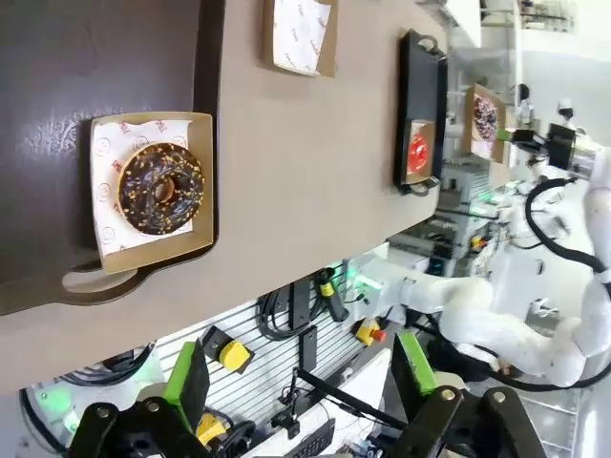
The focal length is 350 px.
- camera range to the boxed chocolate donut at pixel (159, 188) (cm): 32
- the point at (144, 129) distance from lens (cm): 30
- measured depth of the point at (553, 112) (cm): 307
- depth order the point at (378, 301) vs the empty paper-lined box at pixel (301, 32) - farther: point at (378, 301)
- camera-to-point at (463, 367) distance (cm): 266
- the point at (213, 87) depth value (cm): 34
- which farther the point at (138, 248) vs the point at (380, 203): point at (380, 203)
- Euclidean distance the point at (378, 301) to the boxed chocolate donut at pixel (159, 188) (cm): 83
